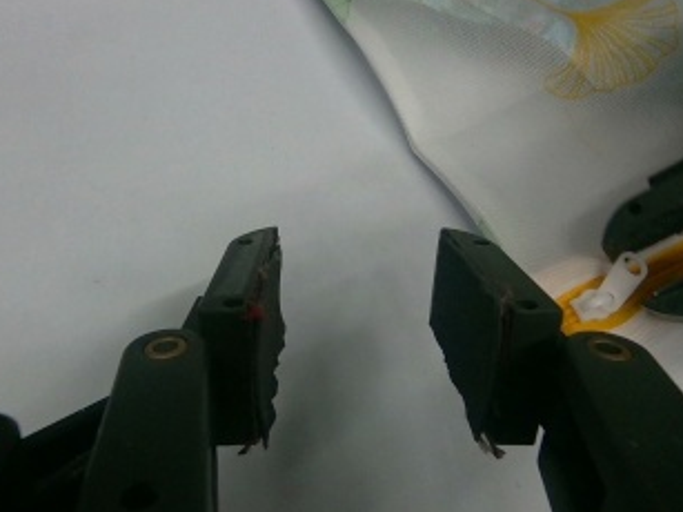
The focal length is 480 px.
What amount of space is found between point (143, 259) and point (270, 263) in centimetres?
6.7

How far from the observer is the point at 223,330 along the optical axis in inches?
2.91

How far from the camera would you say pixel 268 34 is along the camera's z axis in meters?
0.181

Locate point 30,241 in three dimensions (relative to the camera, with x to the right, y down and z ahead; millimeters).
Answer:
(-95, -4, 141)

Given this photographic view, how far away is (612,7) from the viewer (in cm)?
18.7

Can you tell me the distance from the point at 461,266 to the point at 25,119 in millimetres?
154

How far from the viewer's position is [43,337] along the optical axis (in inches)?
5.11

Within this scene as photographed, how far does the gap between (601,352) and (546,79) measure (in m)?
0.136

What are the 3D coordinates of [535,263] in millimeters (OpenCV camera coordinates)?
(58, 2, 150)

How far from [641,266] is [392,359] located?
0.076 meters

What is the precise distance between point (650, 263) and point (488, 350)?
95 mm

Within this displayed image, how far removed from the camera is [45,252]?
0.140 meters

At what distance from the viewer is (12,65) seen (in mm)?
166

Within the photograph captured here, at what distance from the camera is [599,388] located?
6.3 cm

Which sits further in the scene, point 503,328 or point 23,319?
point 23,319

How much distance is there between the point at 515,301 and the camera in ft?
0.246

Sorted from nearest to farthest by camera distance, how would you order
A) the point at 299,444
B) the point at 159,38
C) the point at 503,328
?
1. the point at 503,328
2. the point at 299,444
3. the point at 159,38

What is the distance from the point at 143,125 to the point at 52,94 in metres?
0.036

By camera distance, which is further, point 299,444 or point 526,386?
point 299,444

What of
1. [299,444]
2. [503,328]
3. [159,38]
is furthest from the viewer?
[159,38]

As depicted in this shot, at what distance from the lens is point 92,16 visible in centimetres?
17.8

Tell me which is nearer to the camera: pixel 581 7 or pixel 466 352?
pixel 466 352

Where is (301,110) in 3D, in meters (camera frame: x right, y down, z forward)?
(-0.014, -0.051, 0.168)
